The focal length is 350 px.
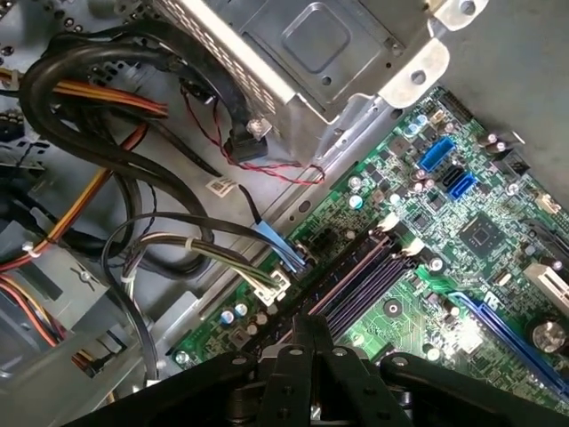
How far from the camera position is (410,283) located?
0.732ft

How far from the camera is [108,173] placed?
0.590 feet

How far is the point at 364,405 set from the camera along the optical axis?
8.2 cm

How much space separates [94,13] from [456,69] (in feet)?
0.637

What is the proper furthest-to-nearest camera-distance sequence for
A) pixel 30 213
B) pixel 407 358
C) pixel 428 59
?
pixel 30 213 > pixel 407 358 > pixel 428 59

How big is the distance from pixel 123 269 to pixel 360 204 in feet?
0.461

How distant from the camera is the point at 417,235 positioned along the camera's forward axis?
0.726ft

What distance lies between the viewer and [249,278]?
18.2cm

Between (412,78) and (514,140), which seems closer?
(412,78)

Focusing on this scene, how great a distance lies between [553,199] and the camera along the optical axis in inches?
8.56

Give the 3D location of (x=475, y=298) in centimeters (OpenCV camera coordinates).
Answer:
(12.2, 5.2, 22.3)

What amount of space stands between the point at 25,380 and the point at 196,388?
0.339 feet

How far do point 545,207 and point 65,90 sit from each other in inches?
10.79

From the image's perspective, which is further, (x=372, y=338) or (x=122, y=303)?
(x=372, y=338)

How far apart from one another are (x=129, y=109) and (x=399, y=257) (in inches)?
6.87

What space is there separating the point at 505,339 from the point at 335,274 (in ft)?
0.377

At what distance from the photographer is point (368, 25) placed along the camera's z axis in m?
0.226

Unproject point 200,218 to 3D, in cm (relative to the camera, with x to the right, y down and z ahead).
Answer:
(-4.4, 0.1, 18.4)

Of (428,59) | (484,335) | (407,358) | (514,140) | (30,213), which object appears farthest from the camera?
(484,335)

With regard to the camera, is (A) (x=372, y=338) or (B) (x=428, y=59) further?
(A) (x=372, y=338)

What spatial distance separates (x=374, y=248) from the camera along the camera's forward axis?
186 mm

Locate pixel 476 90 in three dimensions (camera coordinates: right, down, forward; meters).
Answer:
(0.109, -0.072, 0.198)

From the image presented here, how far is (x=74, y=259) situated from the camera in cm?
18.1
